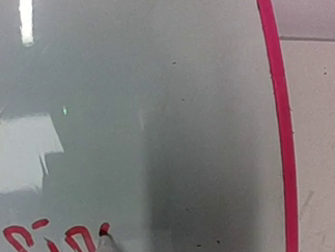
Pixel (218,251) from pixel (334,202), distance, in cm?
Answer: It comes to 22.4 cm.
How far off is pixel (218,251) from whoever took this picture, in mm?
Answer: The camera is 144 mm from pixel (218,251).
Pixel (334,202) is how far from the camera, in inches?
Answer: Looks like 12.5 in.
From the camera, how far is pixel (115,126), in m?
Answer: I'd estimate 0.130 m.
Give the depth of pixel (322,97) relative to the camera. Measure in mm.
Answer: Its depth is about 415 mm.
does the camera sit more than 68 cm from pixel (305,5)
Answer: No.
